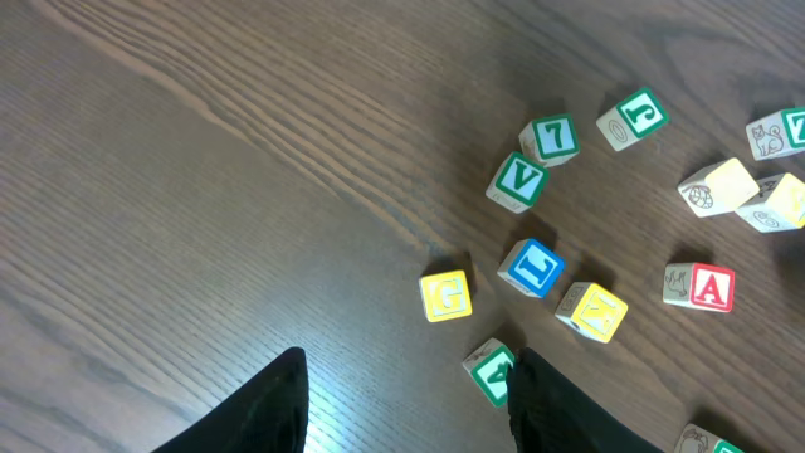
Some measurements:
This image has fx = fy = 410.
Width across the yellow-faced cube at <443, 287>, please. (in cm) 3.1
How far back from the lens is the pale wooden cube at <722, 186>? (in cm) 28.6
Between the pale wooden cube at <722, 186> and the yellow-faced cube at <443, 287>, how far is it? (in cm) 21.1
